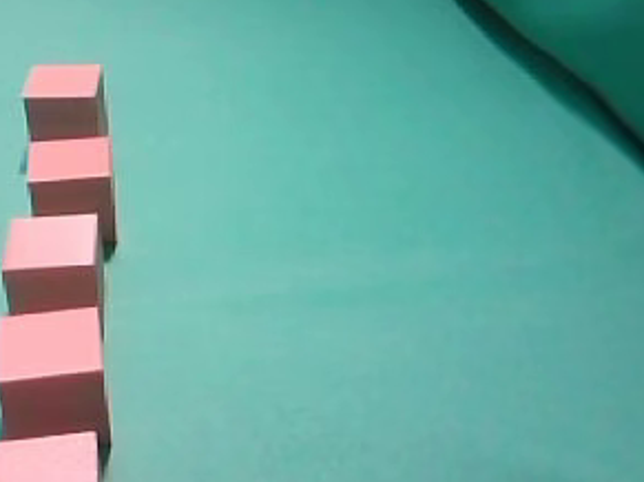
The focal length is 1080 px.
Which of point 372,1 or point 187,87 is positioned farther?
point 372,1

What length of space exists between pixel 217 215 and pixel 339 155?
70 millimetres

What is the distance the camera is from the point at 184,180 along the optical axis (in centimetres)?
44.8

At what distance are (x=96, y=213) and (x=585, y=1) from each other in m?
0.241

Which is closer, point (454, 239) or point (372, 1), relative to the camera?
point (454, 239)

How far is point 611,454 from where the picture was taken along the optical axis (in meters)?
0.319

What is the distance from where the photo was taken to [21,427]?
0.303m

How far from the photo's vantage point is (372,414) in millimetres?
331

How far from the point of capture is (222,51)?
55.8 centimetres

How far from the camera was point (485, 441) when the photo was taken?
0.322 metres

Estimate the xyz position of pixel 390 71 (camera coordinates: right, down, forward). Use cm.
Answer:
(3.3, -8.3, 54.1)

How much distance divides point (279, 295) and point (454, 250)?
0.233 feet

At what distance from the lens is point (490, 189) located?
1.462 feet

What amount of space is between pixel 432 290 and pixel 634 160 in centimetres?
13.3

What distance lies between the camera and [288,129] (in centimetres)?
48.8

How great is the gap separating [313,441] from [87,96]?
0.194 meters

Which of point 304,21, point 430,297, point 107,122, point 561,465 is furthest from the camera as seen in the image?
point 304,21

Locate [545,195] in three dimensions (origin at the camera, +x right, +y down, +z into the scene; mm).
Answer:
(89, -18, 443)

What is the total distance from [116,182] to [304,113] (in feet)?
0.329

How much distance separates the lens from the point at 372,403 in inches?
13.17

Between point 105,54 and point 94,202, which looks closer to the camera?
point 94,202

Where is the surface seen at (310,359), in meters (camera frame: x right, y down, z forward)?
(-0.004, 0.039, 0.352)

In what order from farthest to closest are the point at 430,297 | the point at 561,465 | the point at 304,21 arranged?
the point at 304,21
the point at 430,297
the point at 561,465
